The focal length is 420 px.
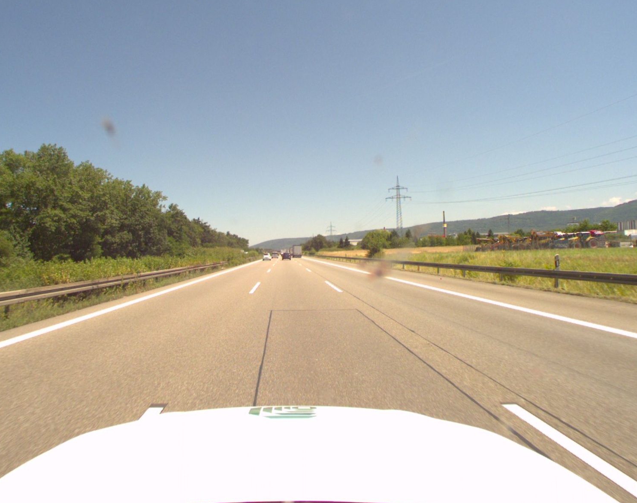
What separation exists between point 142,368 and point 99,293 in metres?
10.4

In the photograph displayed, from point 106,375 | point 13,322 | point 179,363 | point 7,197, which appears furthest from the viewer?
point 7,197

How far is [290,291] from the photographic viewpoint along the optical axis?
16241 millimetres

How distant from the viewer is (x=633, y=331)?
8090 mm

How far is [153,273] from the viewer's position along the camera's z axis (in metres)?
19.7

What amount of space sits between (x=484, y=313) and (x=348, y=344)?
15.9 ft

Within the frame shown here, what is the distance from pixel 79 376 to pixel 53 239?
57.7m

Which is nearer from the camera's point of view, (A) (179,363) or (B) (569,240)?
(A) (179,363)

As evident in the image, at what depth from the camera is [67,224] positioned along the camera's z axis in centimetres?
5322

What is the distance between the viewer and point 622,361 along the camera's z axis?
19.8 ft

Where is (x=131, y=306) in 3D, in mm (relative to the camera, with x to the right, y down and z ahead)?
(-5534, 1605, 11662)

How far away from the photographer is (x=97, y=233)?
207ft

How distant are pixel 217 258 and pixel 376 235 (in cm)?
3000

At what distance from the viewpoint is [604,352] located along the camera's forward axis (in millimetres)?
6452

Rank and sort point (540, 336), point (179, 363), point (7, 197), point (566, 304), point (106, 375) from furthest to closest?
point (7, 197) > point (566, 304) > point (540, 336) > point (179, 363) > point (106, 375)

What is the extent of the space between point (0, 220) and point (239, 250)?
33.3 metres

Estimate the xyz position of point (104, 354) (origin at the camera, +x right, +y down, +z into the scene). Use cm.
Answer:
(-333, 157, 612)

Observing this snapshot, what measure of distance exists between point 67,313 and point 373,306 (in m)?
8.34

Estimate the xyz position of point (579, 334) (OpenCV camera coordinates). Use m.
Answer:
(4.50, 1.43, 7.84)

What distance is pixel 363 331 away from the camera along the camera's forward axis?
8.02m

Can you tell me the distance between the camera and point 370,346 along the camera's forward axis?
678 centimetres

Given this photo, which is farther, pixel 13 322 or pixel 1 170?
pixel 1 170

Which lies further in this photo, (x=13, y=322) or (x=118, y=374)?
(x=13, y=322)
